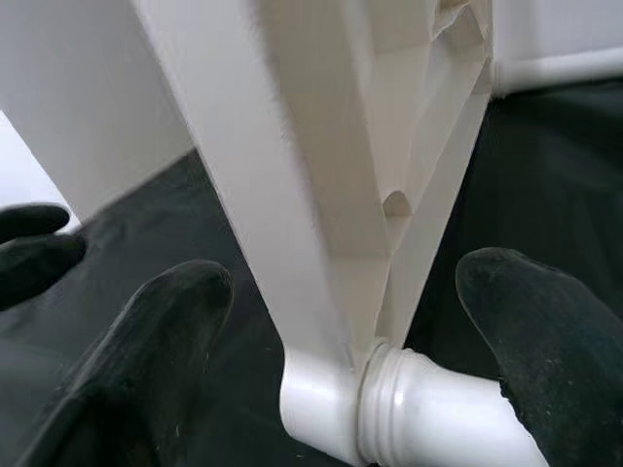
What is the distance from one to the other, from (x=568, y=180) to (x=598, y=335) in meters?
0.325

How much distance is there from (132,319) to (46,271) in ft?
0.560

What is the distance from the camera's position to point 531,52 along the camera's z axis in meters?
0.508

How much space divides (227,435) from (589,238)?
254 millimetres

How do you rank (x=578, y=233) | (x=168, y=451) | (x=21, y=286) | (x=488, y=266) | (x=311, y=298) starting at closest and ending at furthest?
(x=168, y=451), (x=488, y=266), (x=311, y=298), (x=21, y=286), (x=578, y=233)

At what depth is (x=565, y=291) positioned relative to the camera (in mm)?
71

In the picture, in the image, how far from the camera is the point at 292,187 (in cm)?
10.2

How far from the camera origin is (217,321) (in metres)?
0.089

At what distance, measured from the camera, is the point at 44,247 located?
0.201m

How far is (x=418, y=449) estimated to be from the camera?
13.5cm

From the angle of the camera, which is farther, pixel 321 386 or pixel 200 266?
pixel 321 386

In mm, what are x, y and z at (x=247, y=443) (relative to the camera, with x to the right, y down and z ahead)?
(-31, 105, 190)

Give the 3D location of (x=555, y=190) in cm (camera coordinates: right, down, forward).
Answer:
(20.0, -3.0, 32.2)

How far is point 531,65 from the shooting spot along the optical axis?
0.515 metres

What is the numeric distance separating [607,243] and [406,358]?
7.43 inches

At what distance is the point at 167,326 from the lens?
0.069 metres

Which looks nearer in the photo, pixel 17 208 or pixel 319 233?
pixel 319 233
